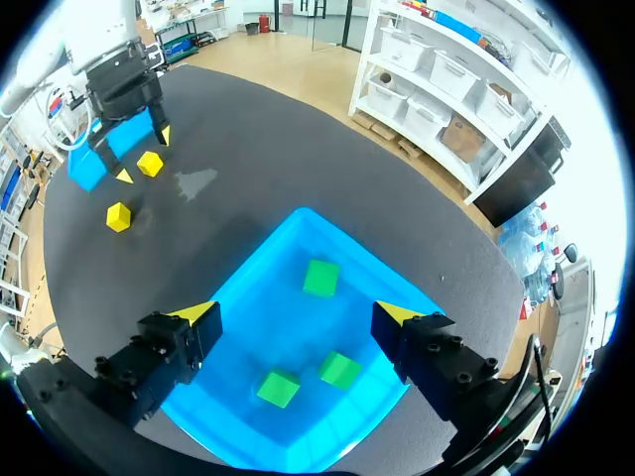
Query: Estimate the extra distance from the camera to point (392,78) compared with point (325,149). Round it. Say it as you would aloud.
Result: Twenty-four inches.
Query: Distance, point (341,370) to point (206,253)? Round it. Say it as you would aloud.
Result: Eight inches.
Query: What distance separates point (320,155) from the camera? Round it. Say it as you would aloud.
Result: Twelve inches.
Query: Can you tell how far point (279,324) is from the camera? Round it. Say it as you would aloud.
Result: Eight inches.
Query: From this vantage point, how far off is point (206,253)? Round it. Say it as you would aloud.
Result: Nine inches.
